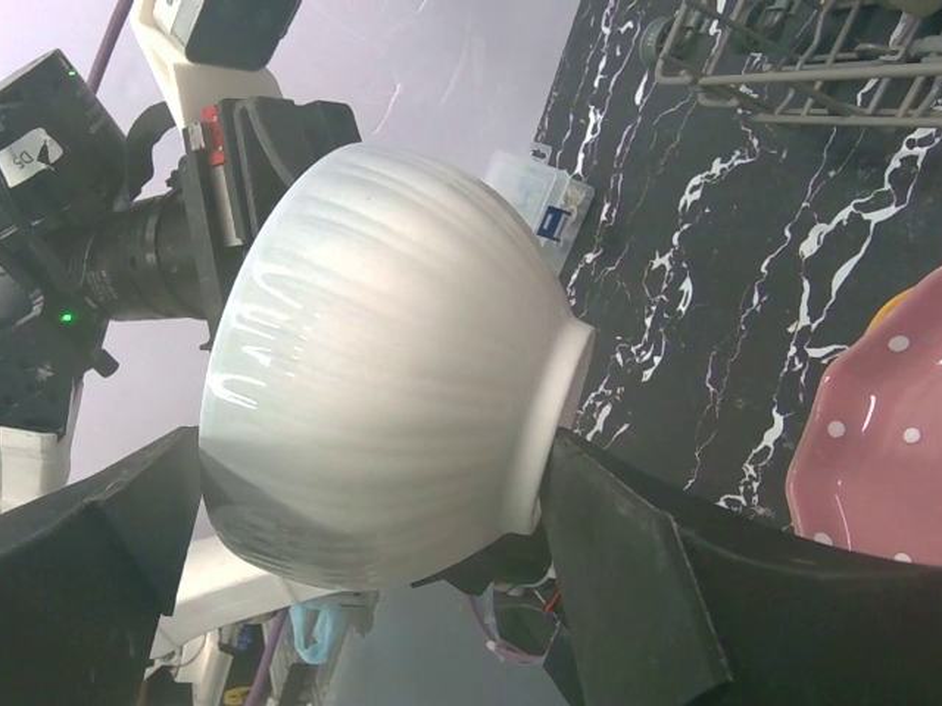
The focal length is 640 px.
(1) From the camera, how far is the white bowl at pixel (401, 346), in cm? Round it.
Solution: 12 centimeters
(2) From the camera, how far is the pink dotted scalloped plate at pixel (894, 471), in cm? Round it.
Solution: 25 centimeters
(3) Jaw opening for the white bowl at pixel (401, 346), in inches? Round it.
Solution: 3 inches
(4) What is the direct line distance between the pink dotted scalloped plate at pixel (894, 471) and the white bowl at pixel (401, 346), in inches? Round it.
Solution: 10 inches
